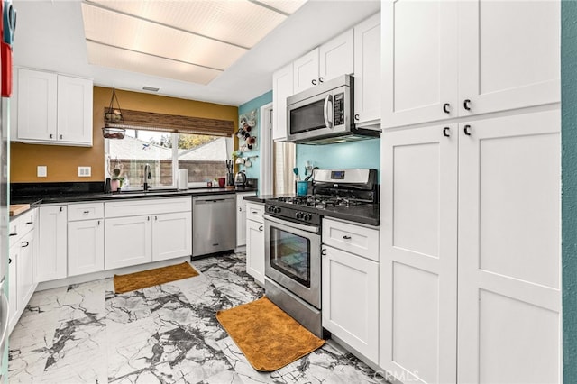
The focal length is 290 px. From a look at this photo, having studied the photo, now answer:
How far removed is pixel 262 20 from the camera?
6.97 ft

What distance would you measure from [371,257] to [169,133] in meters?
3.86

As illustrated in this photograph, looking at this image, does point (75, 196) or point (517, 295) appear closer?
point (517, 295)

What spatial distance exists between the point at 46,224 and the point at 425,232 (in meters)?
3.55

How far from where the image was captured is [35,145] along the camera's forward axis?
11.5ft

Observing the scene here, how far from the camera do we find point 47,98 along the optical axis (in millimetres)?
3262

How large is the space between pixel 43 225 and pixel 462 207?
372 centimetres

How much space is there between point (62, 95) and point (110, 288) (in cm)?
225

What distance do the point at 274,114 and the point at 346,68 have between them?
1.16 m

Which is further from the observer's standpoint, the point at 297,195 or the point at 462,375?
the point at 297,195

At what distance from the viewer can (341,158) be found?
2.96 metres

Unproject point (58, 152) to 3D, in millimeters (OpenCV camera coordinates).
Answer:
(-2856, -486, 3643)

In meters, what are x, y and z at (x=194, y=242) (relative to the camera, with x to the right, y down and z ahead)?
(-1.29, 0.69, 4.01)

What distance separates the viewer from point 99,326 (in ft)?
7.65

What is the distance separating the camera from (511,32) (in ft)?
3.70

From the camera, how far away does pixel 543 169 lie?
1.06m

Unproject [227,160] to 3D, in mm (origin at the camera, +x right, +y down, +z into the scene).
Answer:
(-1035, -544, 4996)

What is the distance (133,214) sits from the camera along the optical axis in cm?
354

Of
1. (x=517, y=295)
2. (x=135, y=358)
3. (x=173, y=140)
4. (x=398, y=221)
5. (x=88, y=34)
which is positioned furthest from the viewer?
(x=173, y=140)

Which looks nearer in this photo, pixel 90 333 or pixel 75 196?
pixel 90 333

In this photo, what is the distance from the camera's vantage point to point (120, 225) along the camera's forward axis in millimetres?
3459

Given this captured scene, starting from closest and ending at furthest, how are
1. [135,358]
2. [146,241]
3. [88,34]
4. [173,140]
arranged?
[135,358], [88,34], [146,241], [173,140]

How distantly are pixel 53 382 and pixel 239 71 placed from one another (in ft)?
10.0
